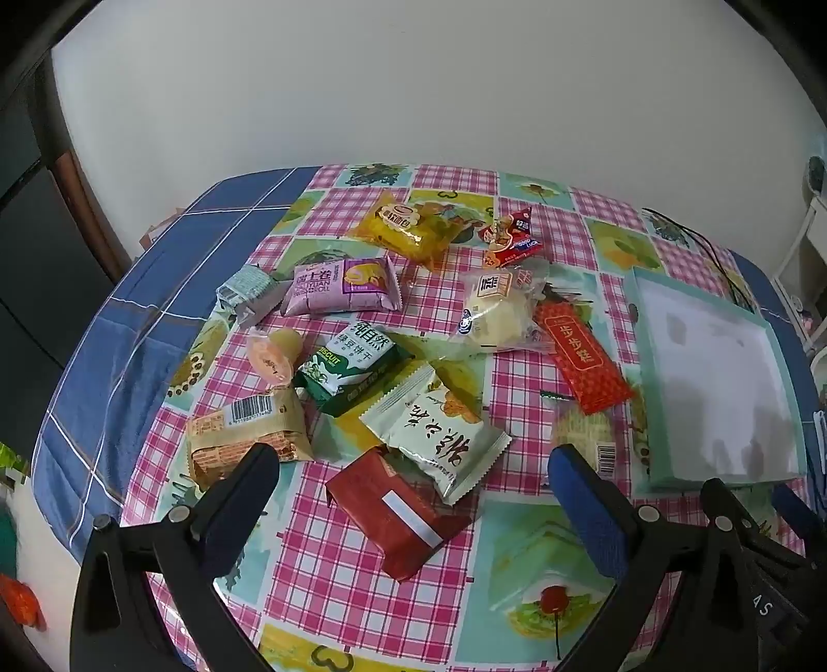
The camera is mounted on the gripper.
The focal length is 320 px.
1. If rows were numbered upward starting from the bottom edge, which of the long red pack at x=582, y=357 or the yellow pack at x=409, y=228 would be in a lower-numbered row?
The long red pack.
2. Someone sees this photo directly on a screen. Which half, left or right, should they look at to find the long red pack at x=582, y=357?
Right.
3. If the robot was trying to centre the long red pack at x=582, y=357, did its aim overshoot to the left?
Yes.
